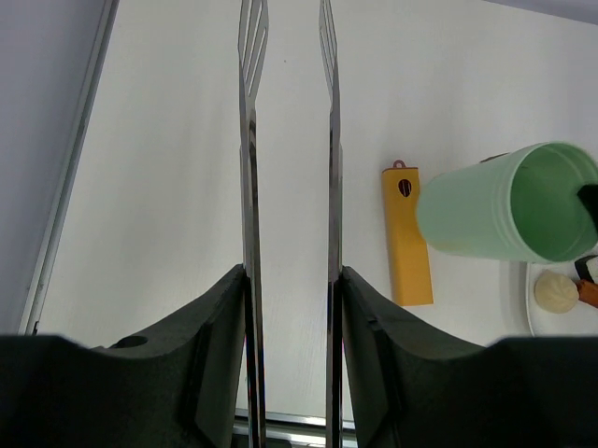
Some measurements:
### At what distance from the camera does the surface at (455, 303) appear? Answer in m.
0.541

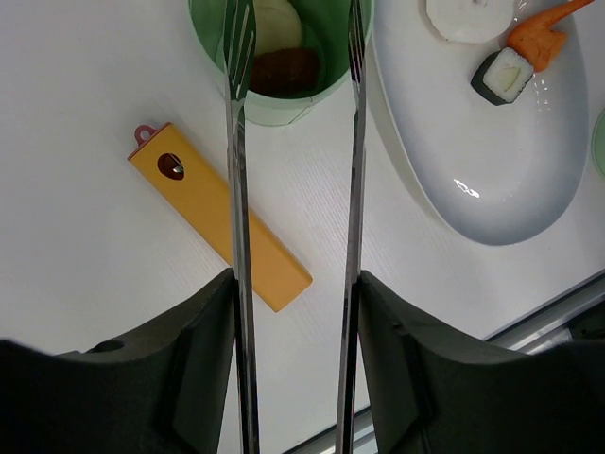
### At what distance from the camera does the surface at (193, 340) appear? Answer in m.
0.081

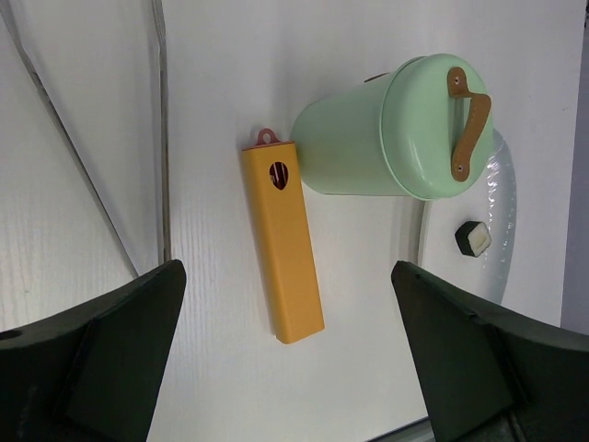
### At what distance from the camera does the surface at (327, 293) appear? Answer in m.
0.414

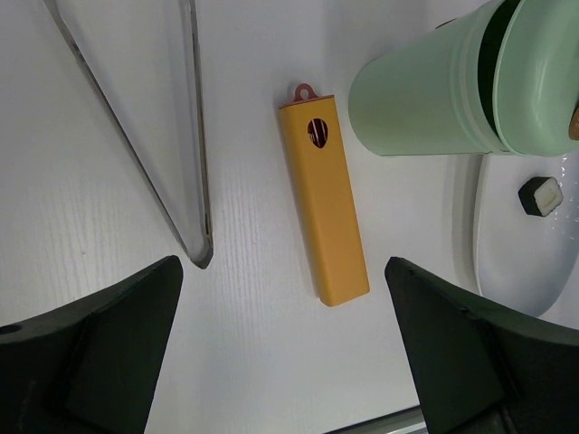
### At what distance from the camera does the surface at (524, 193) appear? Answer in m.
0.443

